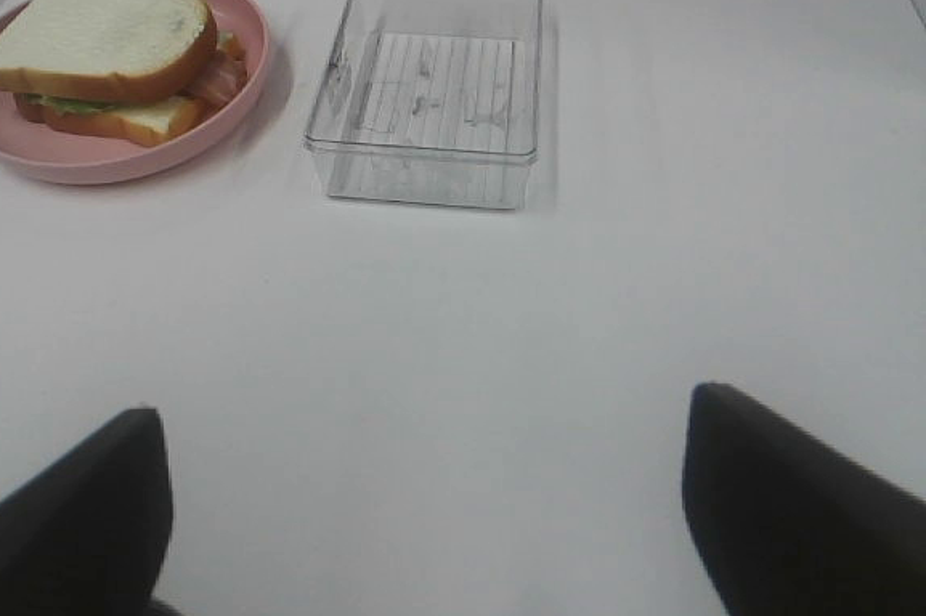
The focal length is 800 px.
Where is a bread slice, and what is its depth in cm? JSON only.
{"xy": [129, 40], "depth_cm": 50.2}
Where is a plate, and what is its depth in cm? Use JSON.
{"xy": [36, 151], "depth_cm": 51.0}
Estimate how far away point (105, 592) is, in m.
0.097
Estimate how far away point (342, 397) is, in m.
0.398
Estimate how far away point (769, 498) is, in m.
0.095
